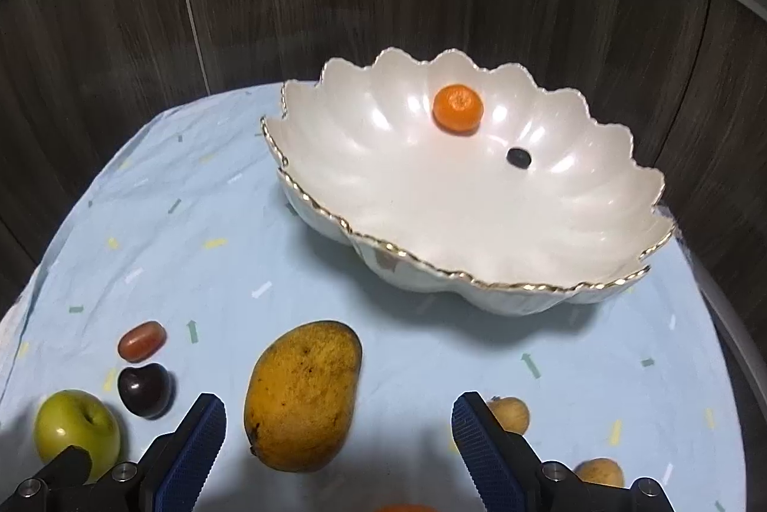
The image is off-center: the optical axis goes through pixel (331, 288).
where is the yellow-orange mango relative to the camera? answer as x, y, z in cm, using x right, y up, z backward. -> (-1.5, -3.9, -14.4)
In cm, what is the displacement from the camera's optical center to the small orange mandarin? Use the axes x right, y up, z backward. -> (10.5, 16.5, -27.4)
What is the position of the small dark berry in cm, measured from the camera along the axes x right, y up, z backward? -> (15.2, 11.9, -26.4)
